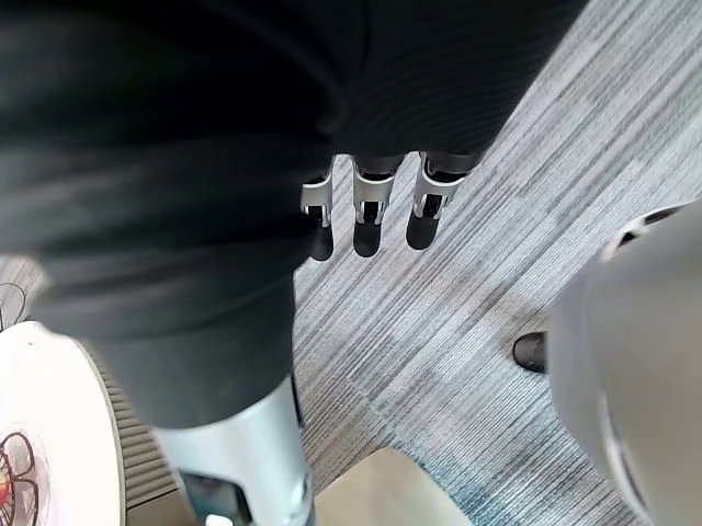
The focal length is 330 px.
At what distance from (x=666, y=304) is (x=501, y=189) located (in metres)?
0.472

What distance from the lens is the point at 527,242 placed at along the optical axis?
551 mm

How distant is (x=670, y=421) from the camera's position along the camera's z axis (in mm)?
154

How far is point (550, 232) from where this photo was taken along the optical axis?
53.9cm

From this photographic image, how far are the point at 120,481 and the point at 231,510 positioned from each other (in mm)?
559

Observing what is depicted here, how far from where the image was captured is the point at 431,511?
1.395 ft

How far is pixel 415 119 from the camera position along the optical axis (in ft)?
0.244

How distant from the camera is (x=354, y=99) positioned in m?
0.063

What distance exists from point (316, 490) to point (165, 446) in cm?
67.4

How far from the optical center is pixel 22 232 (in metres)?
0.045

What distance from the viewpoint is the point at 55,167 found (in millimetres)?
41

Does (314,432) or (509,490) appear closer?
(509,490)

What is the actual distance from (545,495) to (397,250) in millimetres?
449

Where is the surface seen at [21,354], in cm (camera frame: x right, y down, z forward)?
(-60.5, 14.6, 61.4)

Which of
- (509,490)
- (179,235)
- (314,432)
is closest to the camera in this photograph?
(179,235)

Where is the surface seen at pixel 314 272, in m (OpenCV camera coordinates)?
(-0.061, -0.010, 0.707)

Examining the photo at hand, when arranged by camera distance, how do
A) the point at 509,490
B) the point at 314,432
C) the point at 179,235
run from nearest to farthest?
1. the point at 179,235
2. the point at 509,490
3. the point at 314,432

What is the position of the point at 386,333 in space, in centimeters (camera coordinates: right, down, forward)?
(8.2, 10.7, 62.3)

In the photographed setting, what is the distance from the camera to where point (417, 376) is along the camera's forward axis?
59.0cm

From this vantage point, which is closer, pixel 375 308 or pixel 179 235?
pixel 179 235

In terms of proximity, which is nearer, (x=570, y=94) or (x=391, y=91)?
(x=391, y=91)

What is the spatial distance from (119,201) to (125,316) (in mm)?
19

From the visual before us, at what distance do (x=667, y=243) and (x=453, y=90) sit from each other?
166 mm
